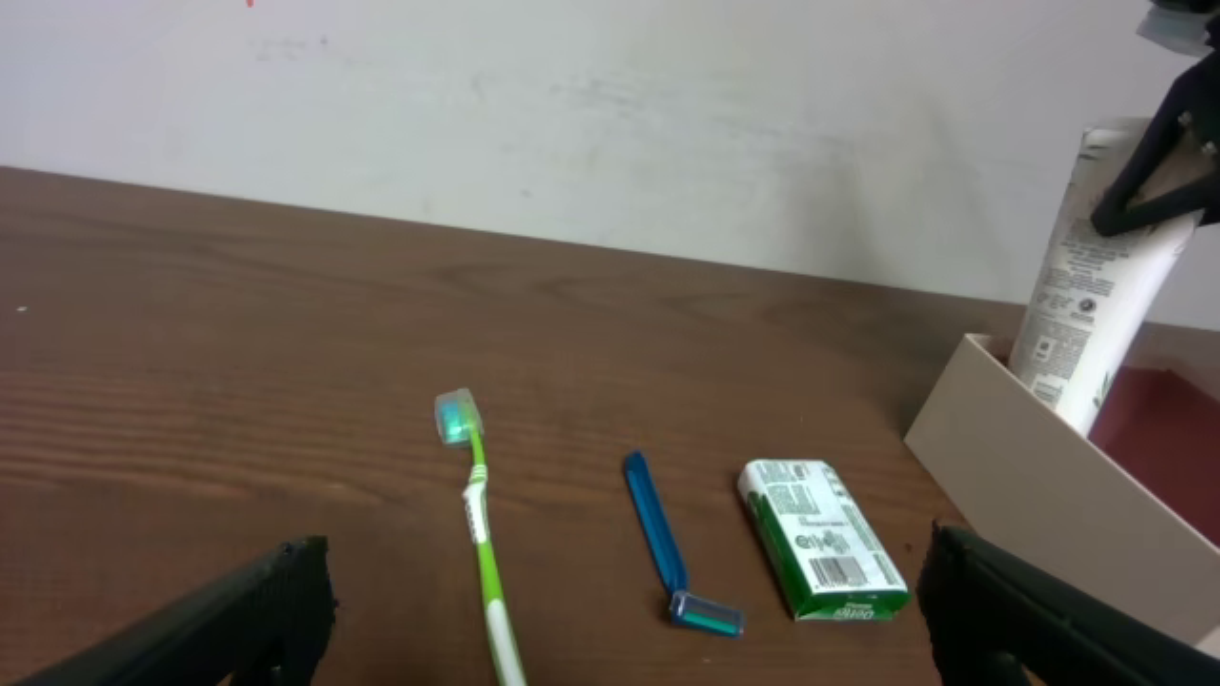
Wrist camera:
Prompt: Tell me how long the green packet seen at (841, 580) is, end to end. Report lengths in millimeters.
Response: 84 mm

